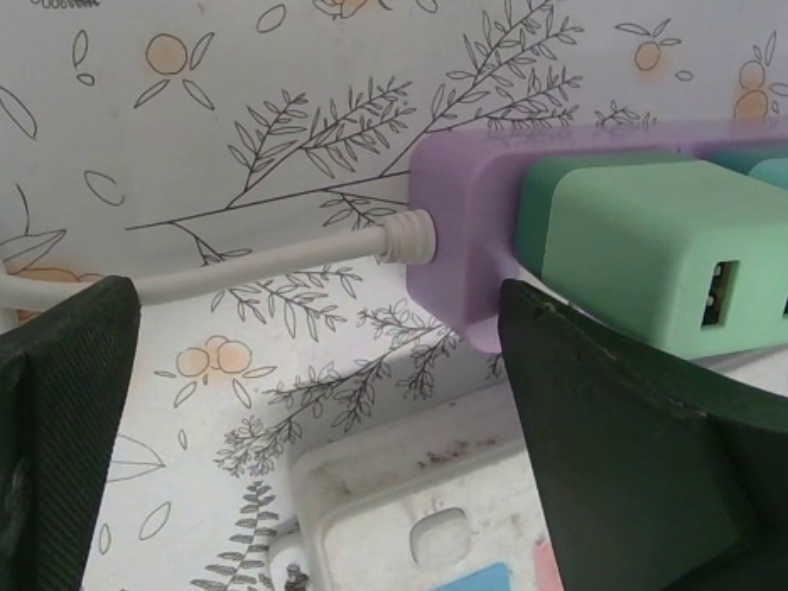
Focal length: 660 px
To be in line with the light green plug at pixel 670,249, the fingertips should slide 6 centimetres right.
